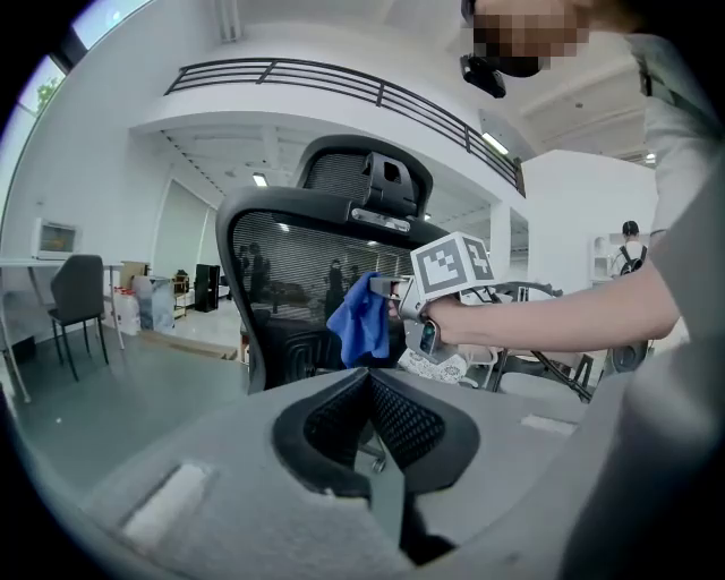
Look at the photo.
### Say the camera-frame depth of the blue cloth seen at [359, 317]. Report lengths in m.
0.324m.

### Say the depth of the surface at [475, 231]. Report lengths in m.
3.599m.

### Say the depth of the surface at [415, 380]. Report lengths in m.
0.092m.

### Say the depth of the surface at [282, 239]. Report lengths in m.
0.268m.

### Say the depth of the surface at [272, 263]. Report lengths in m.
0.283m.

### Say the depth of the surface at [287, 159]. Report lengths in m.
2.132m.

